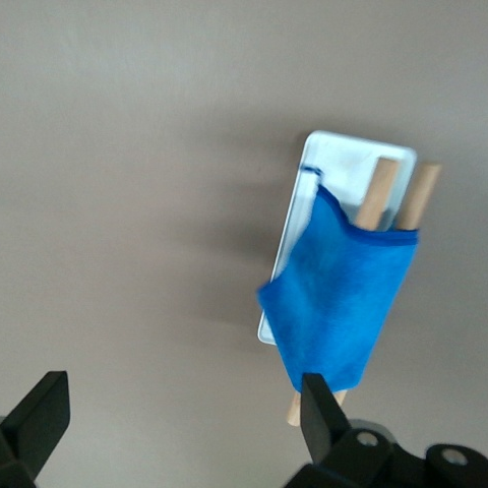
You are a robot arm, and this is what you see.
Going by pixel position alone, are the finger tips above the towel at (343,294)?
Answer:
no
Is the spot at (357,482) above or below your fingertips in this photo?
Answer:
below
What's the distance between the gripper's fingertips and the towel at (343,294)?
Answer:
185 mm
